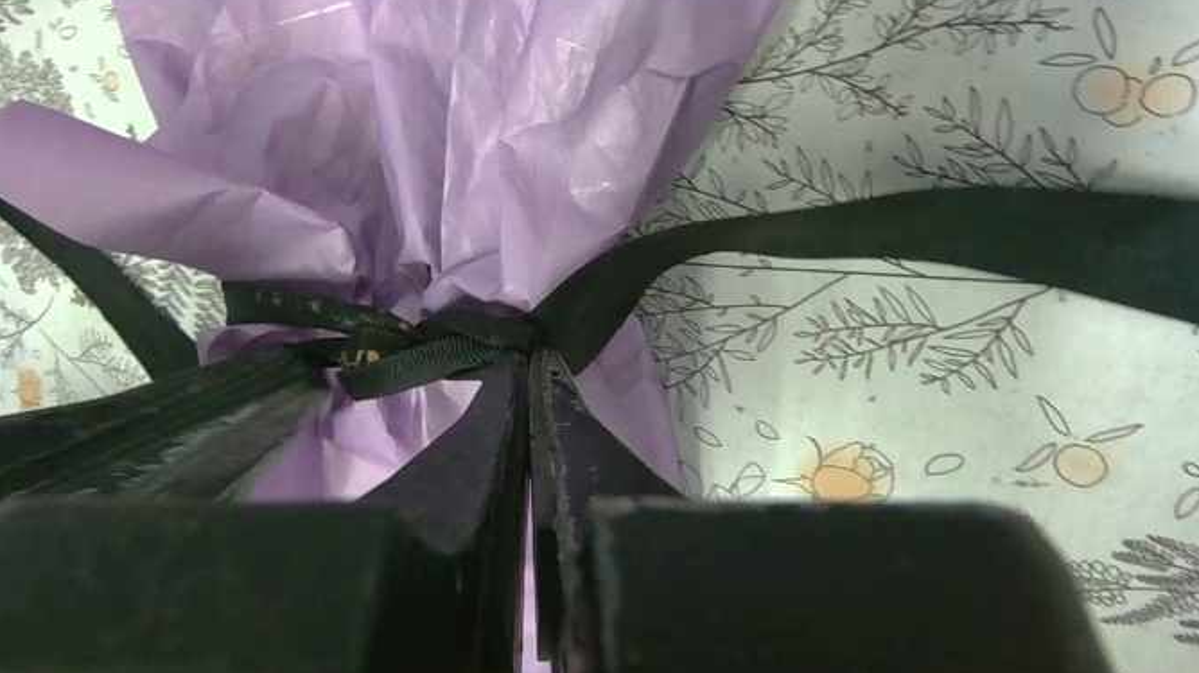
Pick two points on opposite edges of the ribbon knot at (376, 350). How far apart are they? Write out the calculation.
Actual size ≈ 1.9 cm
Opposite edges: (372, 397), (381, 310)
Size in pixels = √((381 − 372)² + (397 − 310)²) = 87 px
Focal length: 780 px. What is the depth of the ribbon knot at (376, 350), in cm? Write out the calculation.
Distance = focal length × actual size ÷ size in pixels = 780 × 1.9 ÷ 87 = 17.0 cm
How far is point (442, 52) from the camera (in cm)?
17.0
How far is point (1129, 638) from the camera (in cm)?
16.2
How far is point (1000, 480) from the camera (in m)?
0.169
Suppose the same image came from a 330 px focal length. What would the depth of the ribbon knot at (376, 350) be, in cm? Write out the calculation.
Distance = focal length × actual size ÷ size in pixels = 330 × 1.9 ÷ 87 = 7.2 cm
